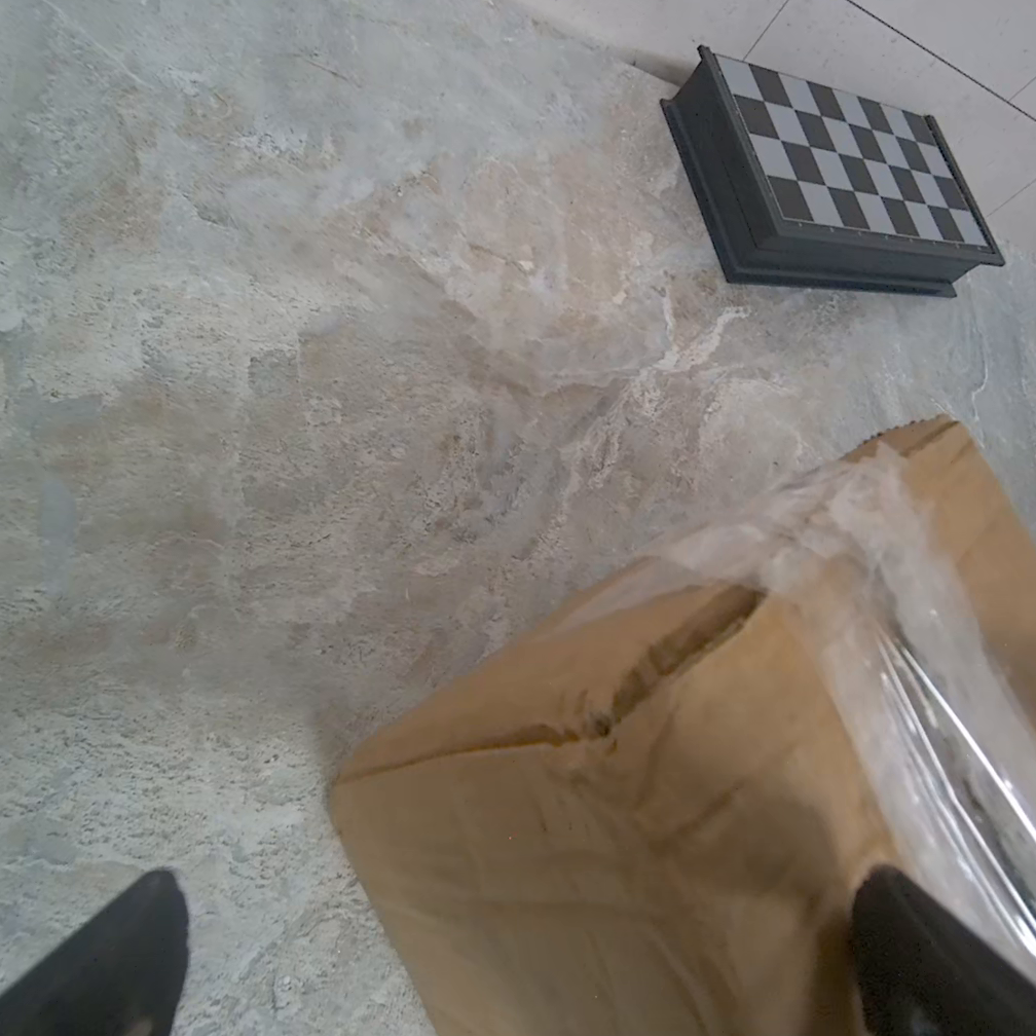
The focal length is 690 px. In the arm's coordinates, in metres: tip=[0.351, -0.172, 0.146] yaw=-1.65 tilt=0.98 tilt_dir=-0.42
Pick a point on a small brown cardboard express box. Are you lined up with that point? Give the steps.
Small brown cardboard express box: at (615, 831)
Where the gripper would land if lowered vertically: (306, 882)
Gap right in the image ~ 0.010 m
Gap up in the image ~ 0.008 m
Image right, in the arm's axes = (cos(yaw), sin(yaw)) = (cos(-1.65), sin(-1.65)) = (-0.079, -0.997)
Image up, in the arm's axes = (-sin(yaw), cos(yaw)) = (0.997, -0.079)
Move = gap right * image right + gap up * image up = 0.010 * (-0.079, -0.997) + 0.008 * (0.997, -0.079) = (0.007, -0.011) m
Target = tip + move = (0.351, -0.172) + (0.007, -0.011) = (0.358, -0.183) m
Distance to move = sqrt(0.007**2 + (-0.011)**2) = 0.013 m
Lined up (within 0.02 m)? 0.013 < 0.02, so yes
